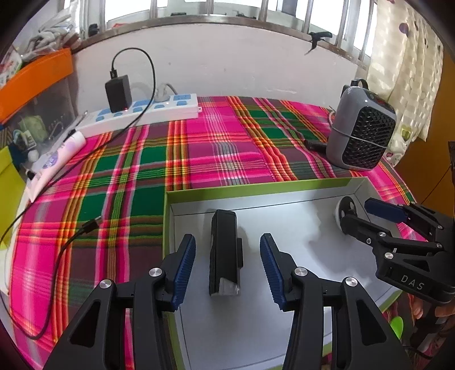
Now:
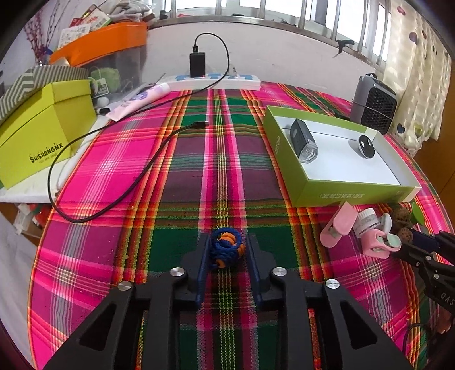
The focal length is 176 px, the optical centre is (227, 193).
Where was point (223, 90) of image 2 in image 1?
[147, 127]
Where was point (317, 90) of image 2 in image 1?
[283, 97]
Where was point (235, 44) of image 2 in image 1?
[175, 52]
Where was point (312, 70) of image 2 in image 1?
[277, 73]
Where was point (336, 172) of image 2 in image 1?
hidden
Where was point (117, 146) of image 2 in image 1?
[31, 249]
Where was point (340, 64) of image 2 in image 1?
[313, 61]
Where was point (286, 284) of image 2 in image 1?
on the gripper
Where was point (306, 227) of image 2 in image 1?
out of view
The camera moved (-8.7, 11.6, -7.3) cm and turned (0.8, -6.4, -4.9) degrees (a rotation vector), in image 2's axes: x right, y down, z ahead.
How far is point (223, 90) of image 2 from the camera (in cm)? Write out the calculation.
Match in image 1: (147, 127)
Lens distortion: too large to triangulate
Estimated depth: about 34.6 cm
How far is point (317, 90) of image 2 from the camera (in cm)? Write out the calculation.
Match in image 1: (283, 97)
Lens distortion: too large to triangulate
Estimated depth: about 50.6 cm
